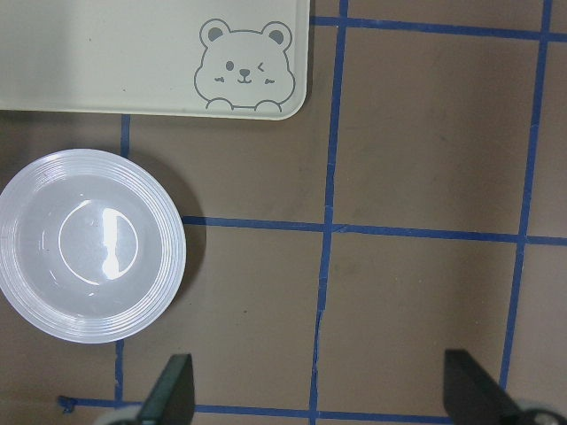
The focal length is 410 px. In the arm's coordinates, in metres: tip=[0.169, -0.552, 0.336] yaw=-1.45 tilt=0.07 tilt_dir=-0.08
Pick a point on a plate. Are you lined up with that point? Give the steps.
Plate: at (93, 235)
Where the gripper would land: (292, 249)
Offset right in the image: about -0.236 m
Offset up in the image: about 0.024 m
Image right, in the arm's axes = (cos(yaw), sin(yaw)) = (cos(-1.45), sin(-1.45)) = (0.121, -0.993)
Image up, in the arm's axes = (-sin(yaw), cos(yaw)) = (0.993, 0.121)
Move = offset right * image right + offset up * image up = -0.236 * (0.121, -0.993) + 0.024 * (0.993, 0.121) = (-0.005, 0.237) m
Goal = tip + move = (0.169, -0.552) + (-0.005, 0.237) = (0.164, -0.315) m
Length of the move = sqrt((-0.005)^2 + 0.237^2) = 0.237 m
Lined up (within 0.02 m)? 0.237 >= 0.02, so no
